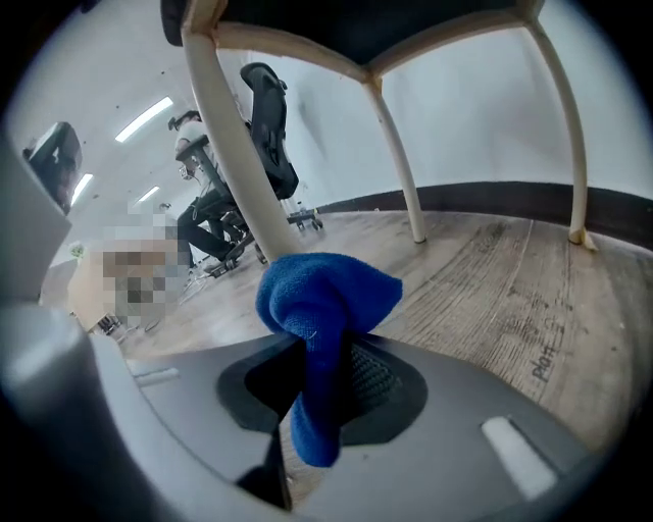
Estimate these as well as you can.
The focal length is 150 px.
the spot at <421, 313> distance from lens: 17.2 centimeters
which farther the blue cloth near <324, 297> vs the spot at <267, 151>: the spot at <267, 151>
